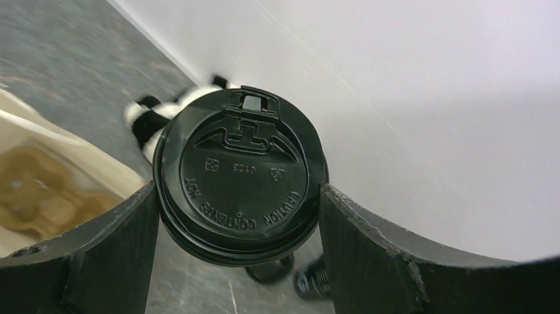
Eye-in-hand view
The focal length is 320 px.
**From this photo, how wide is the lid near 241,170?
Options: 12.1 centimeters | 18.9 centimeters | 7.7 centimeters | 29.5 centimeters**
7.7 centimeters

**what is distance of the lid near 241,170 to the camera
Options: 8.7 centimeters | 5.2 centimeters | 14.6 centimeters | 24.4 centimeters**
14.6 centimeters

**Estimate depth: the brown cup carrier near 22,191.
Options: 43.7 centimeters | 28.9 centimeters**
43.7 centimeters

